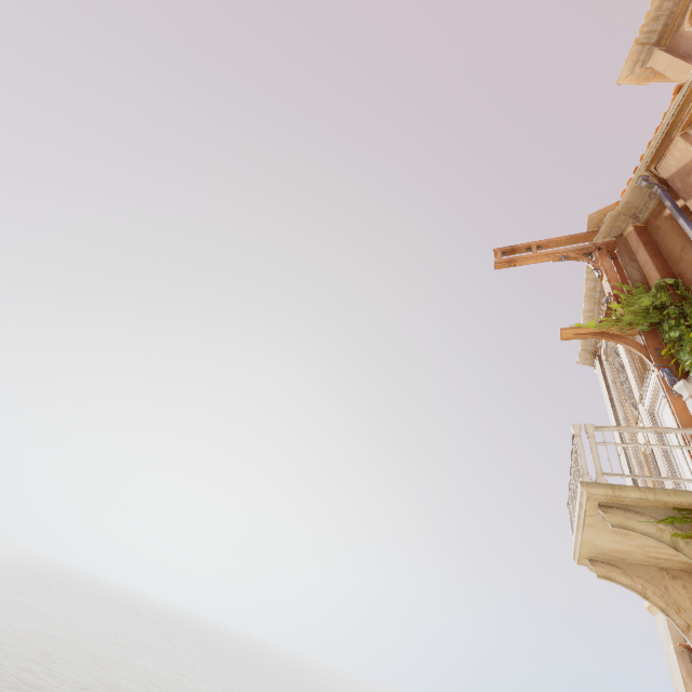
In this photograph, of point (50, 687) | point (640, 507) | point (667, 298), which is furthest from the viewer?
point (50, 687)

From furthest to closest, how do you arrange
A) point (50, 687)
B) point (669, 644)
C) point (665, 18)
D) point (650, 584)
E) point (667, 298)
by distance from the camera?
1. point (50, 687)
2. point (665, 18)
3. point (669, 644)
4. point (667, 298)
5. point (650, 584)

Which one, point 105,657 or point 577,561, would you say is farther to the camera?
point 105,657

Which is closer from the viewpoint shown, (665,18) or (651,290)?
(651,290)

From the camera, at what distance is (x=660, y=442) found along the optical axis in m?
7.77

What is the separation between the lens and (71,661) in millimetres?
51562

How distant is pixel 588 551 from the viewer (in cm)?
691

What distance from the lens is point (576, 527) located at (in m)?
6.50

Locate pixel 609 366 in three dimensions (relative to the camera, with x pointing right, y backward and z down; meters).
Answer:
(9.14, -12.01, 0.69)

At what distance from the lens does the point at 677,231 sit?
7.67m

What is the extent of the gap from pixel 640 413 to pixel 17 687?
193ft

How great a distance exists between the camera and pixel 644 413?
8656 millimetres

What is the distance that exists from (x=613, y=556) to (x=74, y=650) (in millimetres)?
86659

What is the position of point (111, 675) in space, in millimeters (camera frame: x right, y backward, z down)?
(-35329, -52219, 49689)

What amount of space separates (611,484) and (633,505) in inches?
16.0

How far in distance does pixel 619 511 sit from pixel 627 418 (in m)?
6.89

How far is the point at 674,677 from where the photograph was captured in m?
7.41

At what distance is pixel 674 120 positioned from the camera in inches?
291

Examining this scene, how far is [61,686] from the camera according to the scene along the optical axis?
131 feet

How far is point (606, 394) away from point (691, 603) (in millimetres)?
7258

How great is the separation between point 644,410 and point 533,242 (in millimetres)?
5596

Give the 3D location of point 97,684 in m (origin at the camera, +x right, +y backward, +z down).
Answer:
(-32.50, -45.31, 44.39)

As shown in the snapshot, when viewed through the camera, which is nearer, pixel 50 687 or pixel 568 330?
pixel 568 330
